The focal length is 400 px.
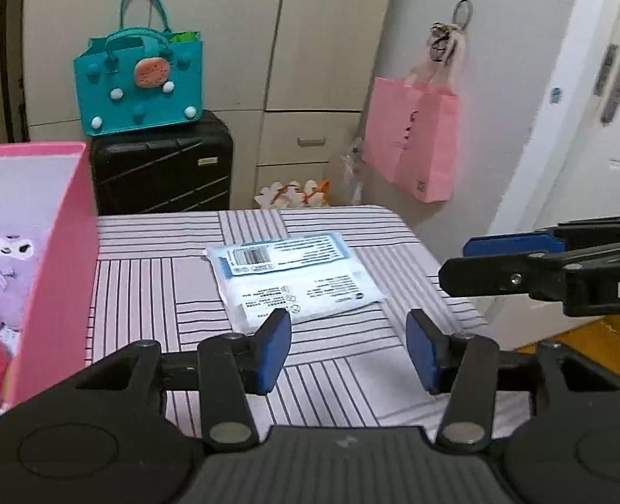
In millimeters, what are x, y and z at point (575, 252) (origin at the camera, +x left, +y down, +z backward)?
(-113, 2, -143)

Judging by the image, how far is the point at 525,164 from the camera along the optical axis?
73.7 centimetres

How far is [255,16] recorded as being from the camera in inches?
37.46

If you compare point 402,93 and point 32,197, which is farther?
point 402,93

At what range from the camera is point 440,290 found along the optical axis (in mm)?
405

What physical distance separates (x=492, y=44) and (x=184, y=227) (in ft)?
2.537

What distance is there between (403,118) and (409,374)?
819 mm

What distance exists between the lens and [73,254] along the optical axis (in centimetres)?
25.8

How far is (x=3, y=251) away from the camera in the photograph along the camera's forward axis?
0.882ft

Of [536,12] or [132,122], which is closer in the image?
[536,12]

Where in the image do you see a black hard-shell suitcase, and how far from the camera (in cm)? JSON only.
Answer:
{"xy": [161, 162], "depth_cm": 87.9}

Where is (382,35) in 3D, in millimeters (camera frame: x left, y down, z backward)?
(-230, -714, -1162)

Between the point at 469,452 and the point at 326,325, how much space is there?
289 mm

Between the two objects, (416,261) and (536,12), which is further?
(536,12)

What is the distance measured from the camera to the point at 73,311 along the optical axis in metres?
0.247

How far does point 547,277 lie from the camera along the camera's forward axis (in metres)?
0.144

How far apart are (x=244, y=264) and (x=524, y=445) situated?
0.318 metres

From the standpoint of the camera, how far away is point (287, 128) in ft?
4.029
